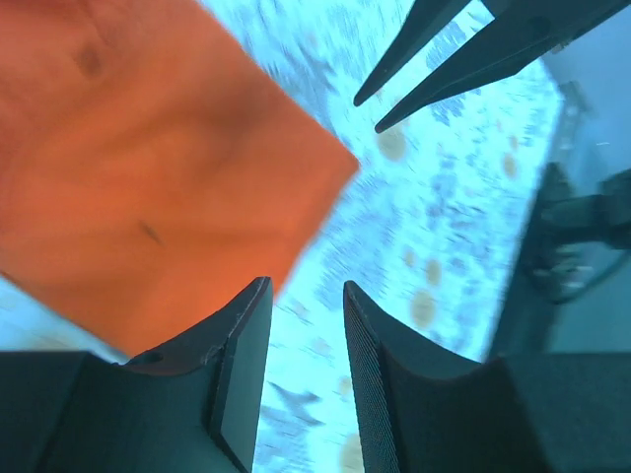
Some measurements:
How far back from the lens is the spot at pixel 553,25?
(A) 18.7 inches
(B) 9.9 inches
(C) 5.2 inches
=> C
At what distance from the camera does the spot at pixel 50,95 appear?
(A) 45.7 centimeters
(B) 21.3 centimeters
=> B
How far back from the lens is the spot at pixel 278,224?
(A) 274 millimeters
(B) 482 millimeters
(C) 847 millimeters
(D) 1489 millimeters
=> A
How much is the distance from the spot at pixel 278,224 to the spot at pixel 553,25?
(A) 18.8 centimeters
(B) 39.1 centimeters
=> A
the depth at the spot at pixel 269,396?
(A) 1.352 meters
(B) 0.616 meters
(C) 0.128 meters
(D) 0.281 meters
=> D
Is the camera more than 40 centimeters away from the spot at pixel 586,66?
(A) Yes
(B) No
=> A
